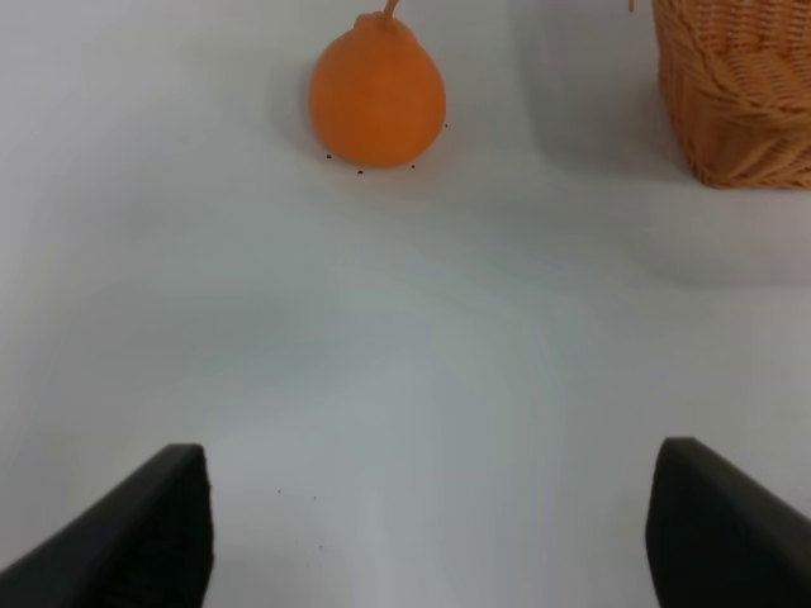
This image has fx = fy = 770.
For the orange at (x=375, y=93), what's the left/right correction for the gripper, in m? 0.022 m to the left, approximately.
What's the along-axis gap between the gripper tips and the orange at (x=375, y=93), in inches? Close to 13.6 in.
